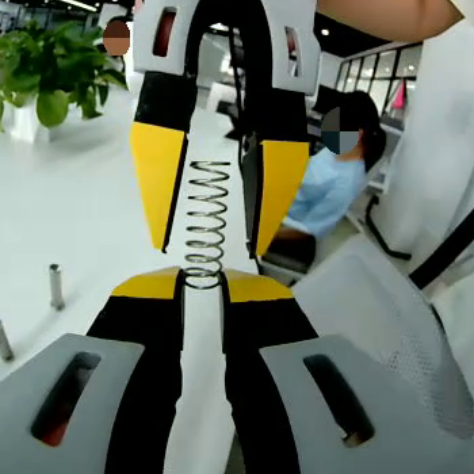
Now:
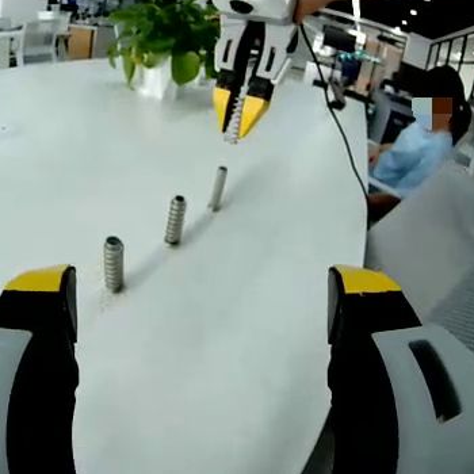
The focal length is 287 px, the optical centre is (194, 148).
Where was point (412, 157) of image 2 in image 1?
[320, 190]
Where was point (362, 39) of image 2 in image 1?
hidden
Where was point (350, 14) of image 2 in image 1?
hidden
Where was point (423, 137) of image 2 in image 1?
[332, 168]
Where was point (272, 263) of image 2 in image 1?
hidden
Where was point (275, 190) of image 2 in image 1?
[140, 269]
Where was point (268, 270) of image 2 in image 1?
hidden
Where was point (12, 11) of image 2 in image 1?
out of view
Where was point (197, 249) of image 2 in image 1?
hidden
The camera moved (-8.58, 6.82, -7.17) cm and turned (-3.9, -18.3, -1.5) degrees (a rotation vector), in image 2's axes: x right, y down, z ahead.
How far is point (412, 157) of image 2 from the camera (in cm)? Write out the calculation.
In image 1: (320, 190)
Lens distortion: too large to triangulate
Depth by eye ≈ 87.0 cm
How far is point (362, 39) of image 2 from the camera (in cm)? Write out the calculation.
In image 1: hidden, so can't triangulate
Depth by eye ≈ 479.6 cm
